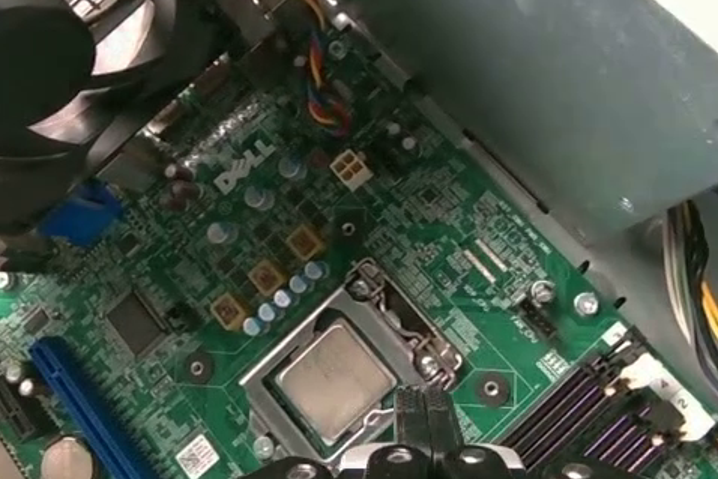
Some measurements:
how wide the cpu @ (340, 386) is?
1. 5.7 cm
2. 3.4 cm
2
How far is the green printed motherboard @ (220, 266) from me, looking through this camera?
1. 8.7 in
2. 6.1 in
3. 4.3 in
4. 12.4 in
1
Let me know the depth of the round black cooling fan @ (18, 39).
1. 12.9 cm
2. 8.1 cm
1
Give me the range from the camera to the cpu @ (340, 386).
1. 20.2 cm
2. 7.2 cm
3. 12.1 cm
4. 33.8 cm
1
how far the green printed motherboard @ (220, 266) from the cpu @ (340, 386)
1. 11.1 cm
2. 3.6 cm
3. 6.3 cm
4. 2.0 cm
3
